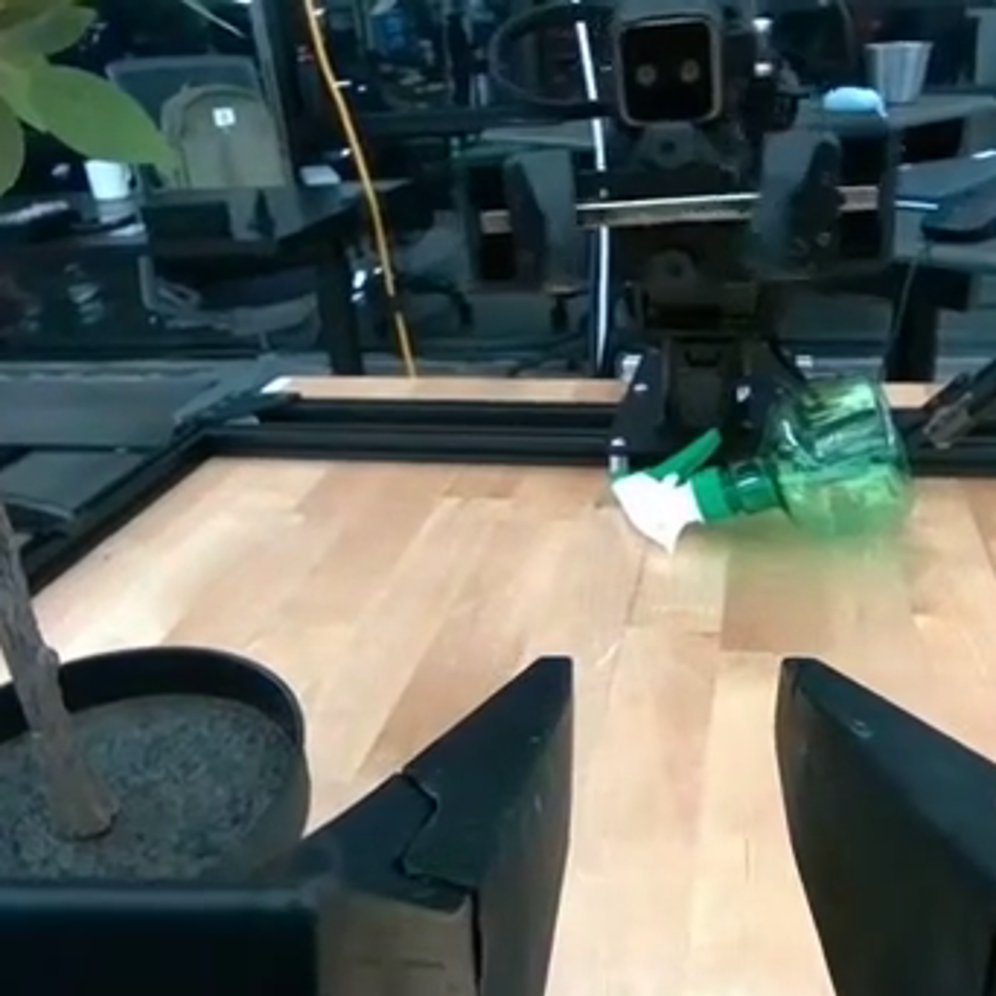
Relative to the end effector, the translucent green spray bottle falls on the right.
To point right at the black plant pot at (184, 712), I need to shift 13.7 cm to the left and 9.8 cm down.
The black plant pot lies ahead of the gripper tips, along the gripper axis, by 16.2 cm.
Ignoring sideways offset, the translucent green spray bottle is ahead of the fingertips along the approach axis by 41.4 cm.
